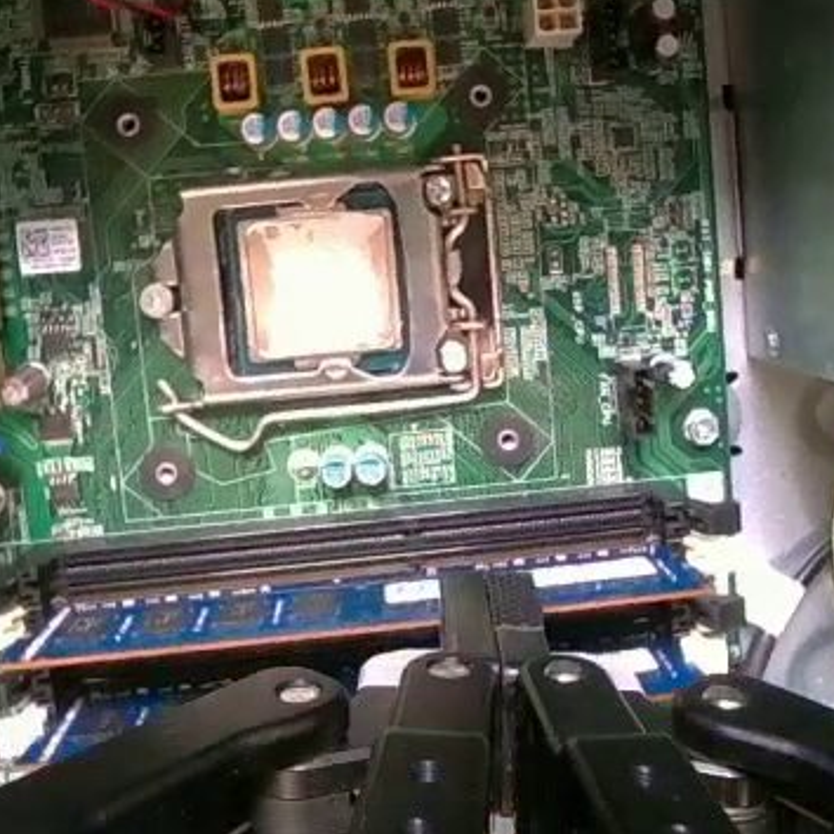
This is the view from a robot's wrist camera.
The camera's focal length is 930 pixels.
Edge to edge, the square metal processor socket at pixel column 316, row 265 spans 3.2 cm.
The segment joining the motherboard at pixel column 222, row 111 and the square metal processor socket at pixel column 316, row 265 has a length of 3.8 cm.
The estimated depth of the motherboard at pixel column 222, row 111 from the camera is 19.5 cm.
